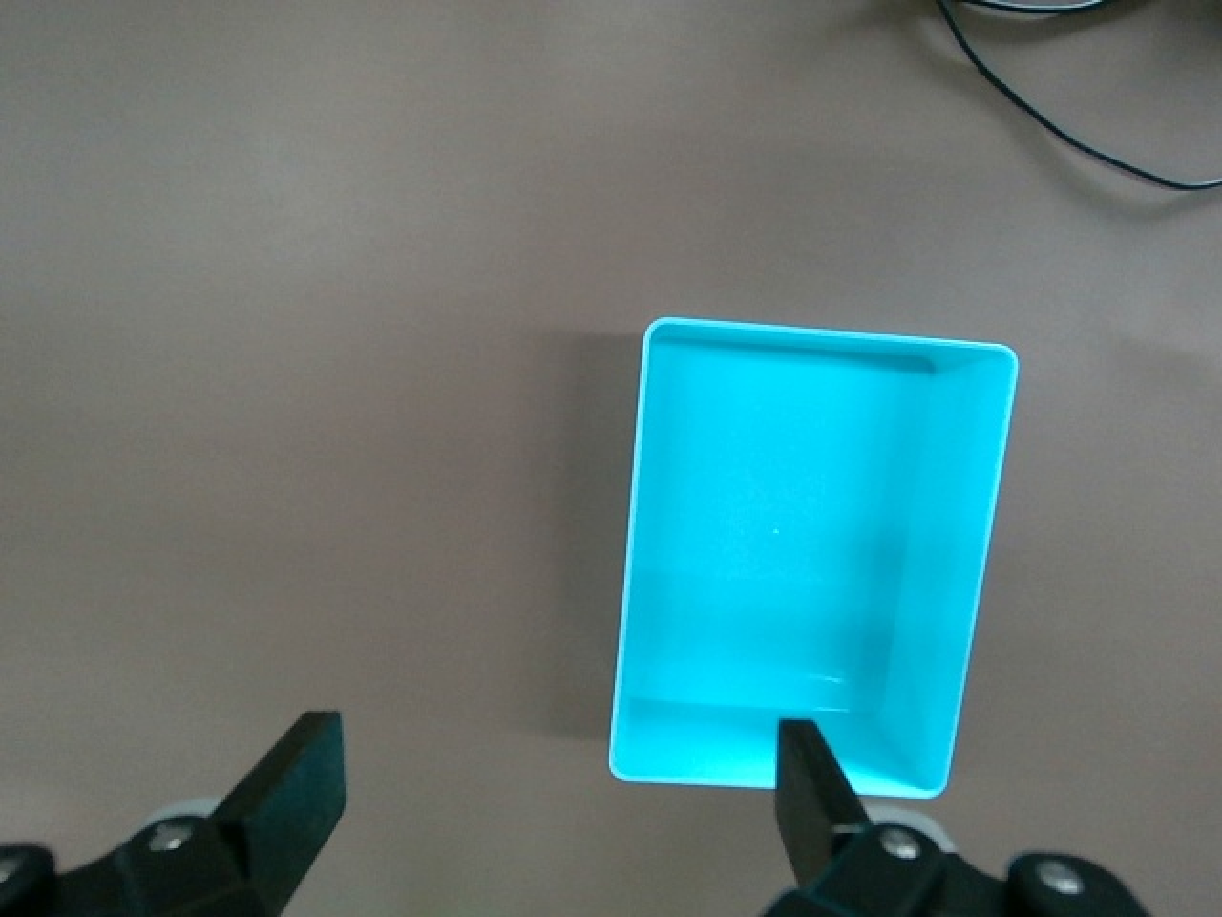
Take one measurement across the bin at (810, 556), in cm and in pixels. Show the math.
Actual span ≈ 25.7 cm
Edges: (627, 547), (981, 577)
Apparent span = √((981 - 627)² + (577 - 547)²) = 355 px
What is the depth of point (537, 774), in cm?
62.5
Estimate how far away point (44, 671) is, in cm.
60.4
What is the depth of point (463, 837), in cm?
63.5
